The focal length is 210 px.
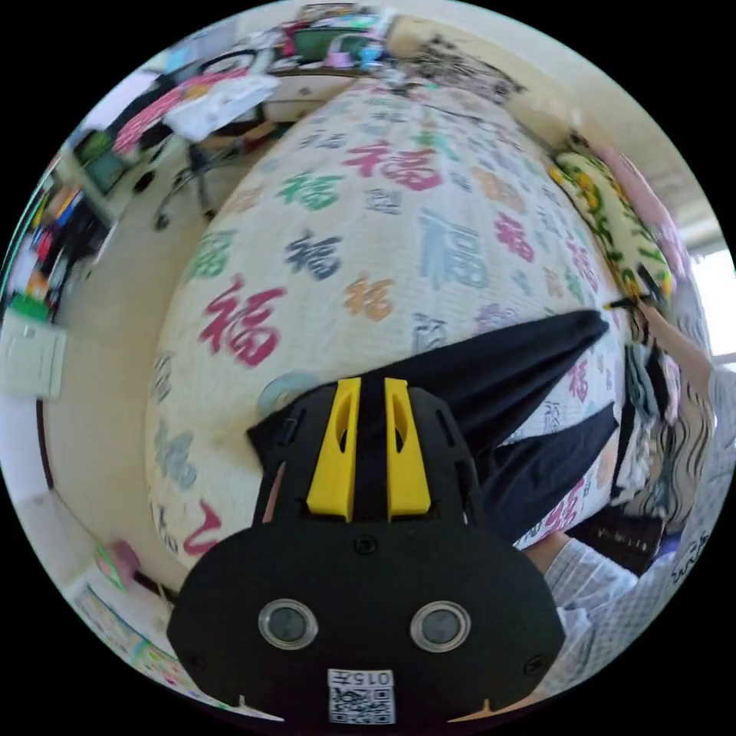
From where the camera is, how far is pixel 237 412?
0.647 feet

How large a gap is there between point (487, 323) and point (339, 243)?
220 millimetres

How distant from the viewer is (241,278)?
0.684ft

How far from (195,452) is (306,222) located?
0.304 meters

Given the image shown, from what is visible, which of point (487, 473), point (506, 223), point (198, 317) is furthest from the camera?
point (506, 223)

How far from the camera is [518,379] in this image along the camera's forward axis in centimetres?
25.6

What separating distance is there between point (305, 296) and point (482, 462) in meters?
0.294

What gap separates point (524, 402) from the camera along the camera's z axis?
0.258 metres

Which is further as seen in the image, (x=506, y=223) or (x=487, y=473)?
(x=506, y=223)

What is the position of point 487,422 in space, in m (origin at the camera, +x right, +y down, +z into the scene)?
(0.149, 0.060, 0.243)

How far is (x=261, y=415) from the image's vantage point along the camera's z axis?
20.3cm

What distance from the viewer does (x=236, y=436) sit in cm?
19.4

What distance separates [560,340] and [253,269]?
0.468 m

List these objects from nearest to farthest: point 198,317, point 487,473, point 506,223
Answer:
point 198,317 → point 487,473 → point 506,223

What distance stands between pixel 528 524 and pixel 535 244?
0.530 m

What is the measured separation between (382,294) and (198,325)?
216 mm

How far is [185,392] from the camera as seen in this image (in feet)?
0.605

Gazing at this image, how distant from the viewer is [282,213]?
22.3 centimetres

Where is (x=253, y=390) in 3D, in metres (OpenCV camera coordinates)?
(-0.120, 0.016, 0.204)

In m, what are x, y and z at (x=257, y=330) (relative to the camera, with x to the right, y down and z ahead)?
(-0.119, -0.047, 0.209)

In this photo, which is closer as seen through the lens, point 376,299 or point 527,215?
point 376,299

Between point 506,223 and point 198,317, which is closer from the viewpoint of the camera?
point 198,317

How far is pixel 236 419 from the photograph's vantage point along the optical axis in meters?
0.196
